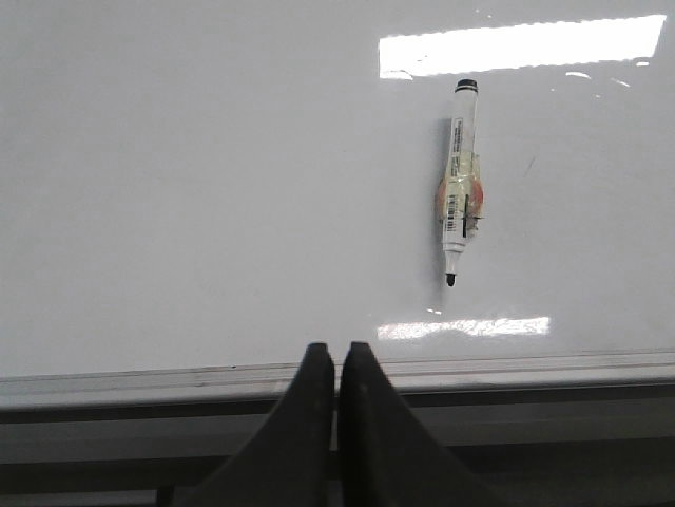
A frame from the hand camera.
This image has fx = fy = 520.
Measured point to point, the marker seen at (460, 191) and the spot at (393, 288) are 76 mm apart.
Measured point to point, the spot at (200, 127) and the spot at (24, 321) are 170 mm apart.
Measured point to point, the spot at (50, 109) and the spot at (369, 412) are 376 mm apart.
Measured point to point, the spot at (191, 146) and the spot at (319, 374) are 300 mm apart.
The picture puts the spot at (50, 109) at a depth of 374 mm.
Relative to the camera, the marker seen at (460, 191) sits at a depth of 334 mm.
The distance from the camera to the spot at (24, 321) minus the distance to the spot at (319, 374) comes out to 238 mm.
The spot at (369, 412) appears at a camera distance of 84 mm.
